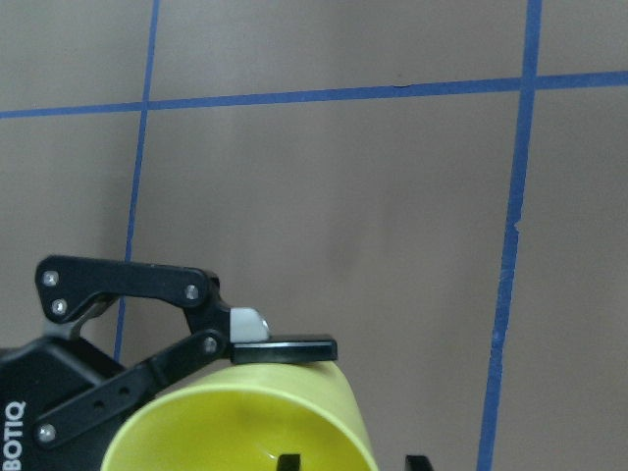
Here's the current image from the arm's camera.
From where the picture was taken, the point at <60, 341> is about 16.2 cm away.
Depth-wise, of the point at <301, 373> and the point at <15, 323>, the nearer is the point at <301, 373>.
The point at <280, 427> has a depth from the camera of 19.9 cm.
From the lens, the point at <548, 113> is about 32.4 cm away.
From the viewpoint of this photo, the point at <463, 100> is 35.2 cm away.
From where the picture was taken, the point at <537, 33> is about 33.0 cm away.
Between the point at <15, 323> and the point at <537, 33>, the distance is 70.1 cm.
